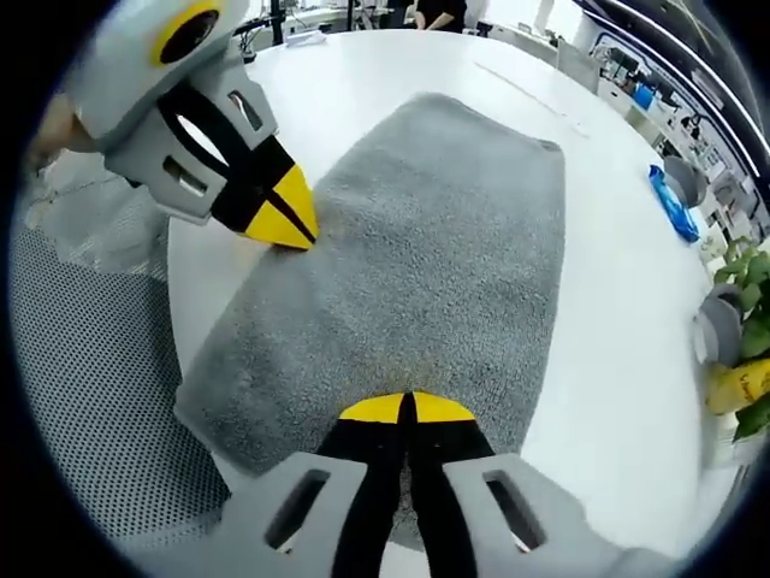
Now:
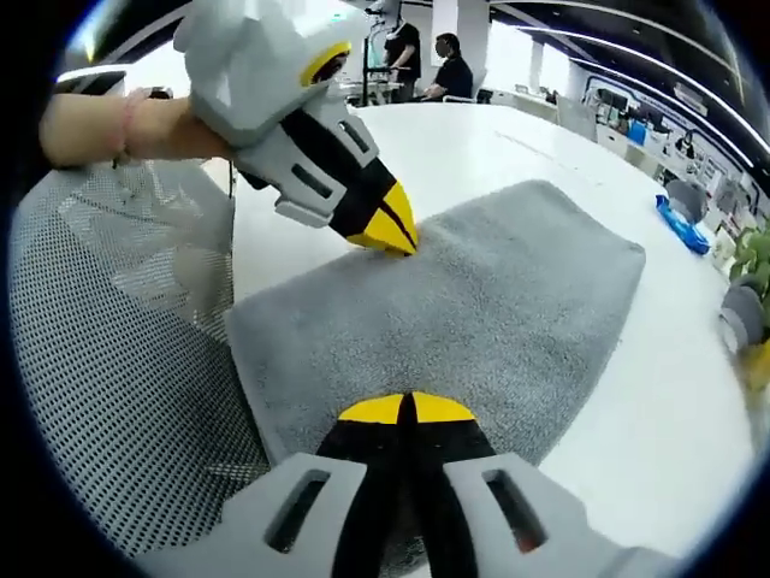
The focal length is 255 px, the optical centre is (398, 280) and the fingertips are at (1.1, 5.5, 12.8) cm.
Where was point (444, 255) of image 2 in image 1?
[356, 228]
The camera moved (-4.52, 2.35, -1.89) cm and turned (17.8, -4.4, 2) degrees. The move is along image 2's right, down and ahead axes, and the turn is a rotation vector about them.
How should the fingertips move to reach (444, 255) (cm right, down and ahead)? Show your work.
In image 1: (356, 228)
Lens distortion: small
Corrected for the turn = (356, 228) rotated by (-17.8, 4.4, -2) degrees = (376, 309)
Parallax in x = 376 - 444 = -68 px
Pixels from centre = 376 - 398 = -22 px
Depth = (focal length · move right - pixels from centre · move ahead) / parallax = (255 · (-4.52) - (-22) · (-1.89)) / (-68) = (-1152.6 - 41.58) / (-68) = -1194.18 / (-68) = 17.6 cm
Right of the camera = (x - centre x) · depth / focal length = (444 - 398) · 17.6 / 255 = 3.2 cm
Down from the camera = (y - centre y) · depth / focal length = (255 - 280) · 17.6 / 255 = -1.7 cm
From the fingertips = (right, down, depth) - fingertips = (3.2, -1.7, 17.6) - (1.1, 5.5, 12.8) = (2.1, -7.2, 4.8) cm
Would closing now pinch that exact spot? no
